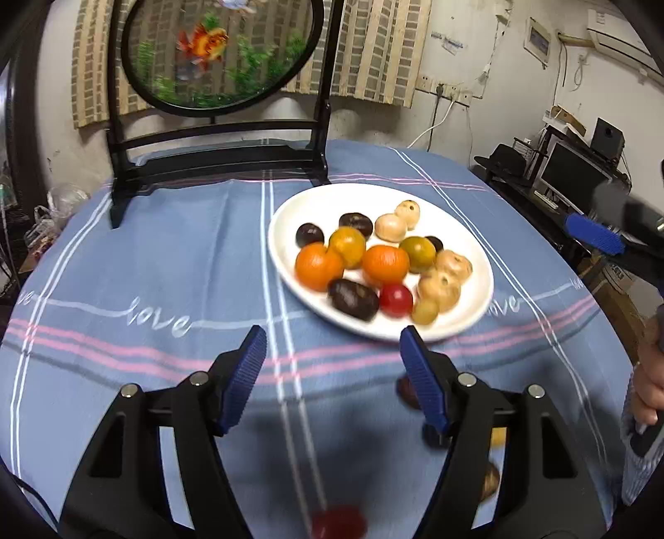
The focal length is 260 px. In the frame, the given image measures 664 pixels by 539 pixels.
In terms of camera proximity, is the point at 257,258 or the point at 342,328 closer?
the point at 342,328

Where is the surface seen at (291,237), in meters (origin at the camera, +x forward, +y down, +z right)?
(0.276, -0.028, -0.044)

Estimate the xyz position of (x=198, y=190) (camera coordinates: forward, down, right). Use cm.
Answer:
(35.5, -11.6, -21.3)

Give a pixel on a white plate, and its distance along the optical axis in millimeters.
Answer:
(477, 265), 270 millimeters

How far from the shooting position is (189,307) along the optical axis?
0.203 meters

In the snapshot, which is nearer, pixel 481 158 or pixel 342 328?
pixel 342 328

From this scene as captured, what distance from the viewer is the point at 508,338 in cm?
22.0

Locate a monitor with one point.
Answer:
[575,174]

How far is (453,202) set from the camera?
41.0cm

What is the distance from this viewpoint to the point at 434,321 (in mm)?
213

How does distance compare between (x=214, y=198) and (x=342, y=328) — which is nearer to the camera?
(x=342, y=328)

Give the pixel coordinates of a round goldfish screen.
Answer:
[216, 54]

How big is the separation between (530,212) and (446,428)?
1196 millimetres

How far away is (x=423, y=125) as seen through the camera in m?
1.011

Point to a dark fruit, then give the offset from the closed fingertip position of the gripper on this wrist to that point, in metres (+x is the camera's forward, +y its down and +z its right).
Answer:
[354,299], offset (0.066, -0.007, 0.017)

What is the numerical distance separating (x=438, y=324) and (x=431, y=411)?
0.162 m

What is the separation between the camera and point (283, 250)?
250 mm

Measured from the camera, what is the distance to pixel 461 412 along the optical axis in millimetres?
61

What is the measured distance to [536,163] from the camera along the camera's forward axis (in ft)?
3.460

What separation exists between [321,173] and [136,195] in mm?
322

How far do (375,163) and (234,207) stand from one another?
0.987 ft
